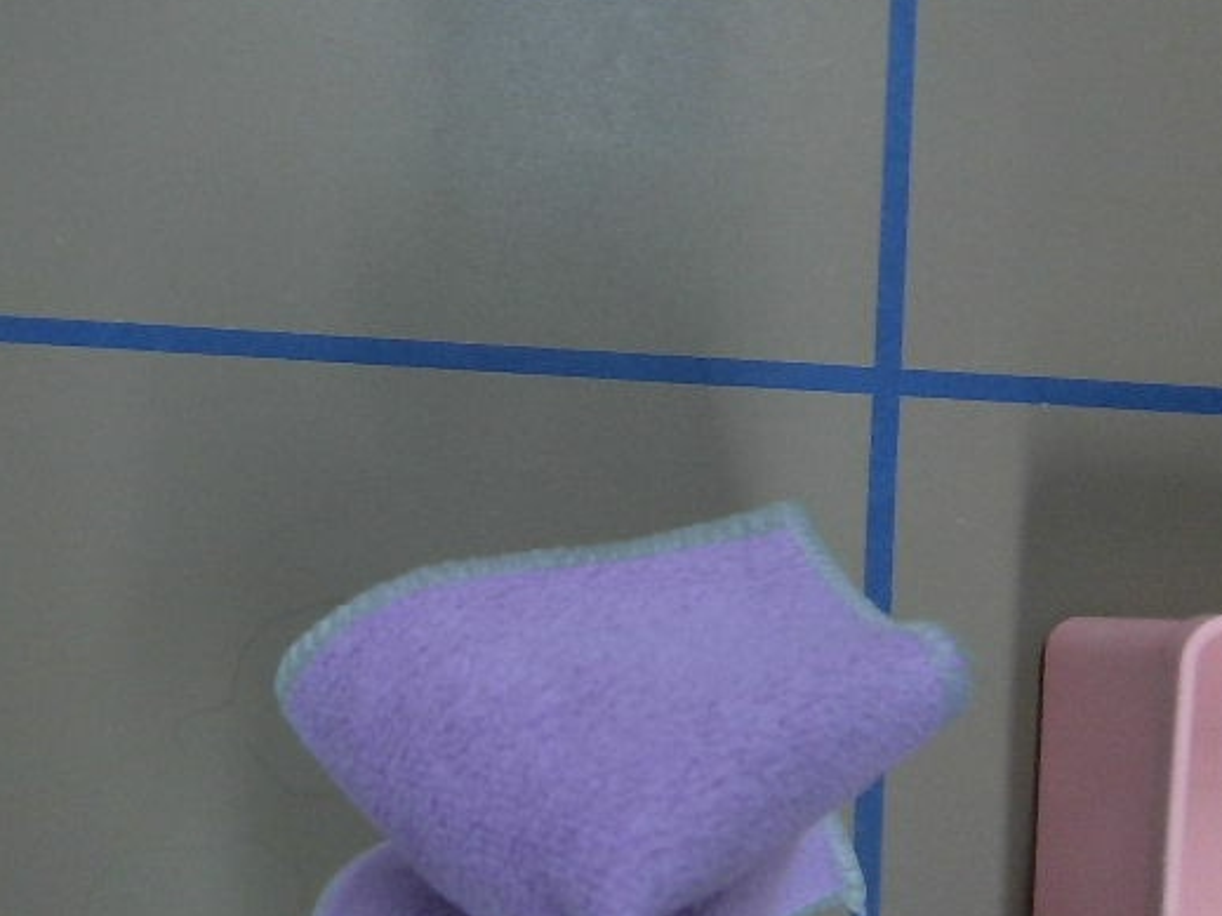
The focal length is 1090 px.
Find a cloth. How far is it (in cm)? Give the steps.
Position in the image: (620, 735)
Opposite edges: (345, 793), (944, 721)
Apparent span = √((944 − 345)² + (793 − 721)²) = 603 px
Actual span ≈ 10.3 cm
Distance from the camera = focal length × actual span / apparent span = 1090 × 10.3 / 603 = 18.6 cm
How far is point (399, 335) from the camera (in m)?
0.407
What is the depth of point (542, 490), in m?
0.399
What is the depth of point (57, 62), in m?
0.423
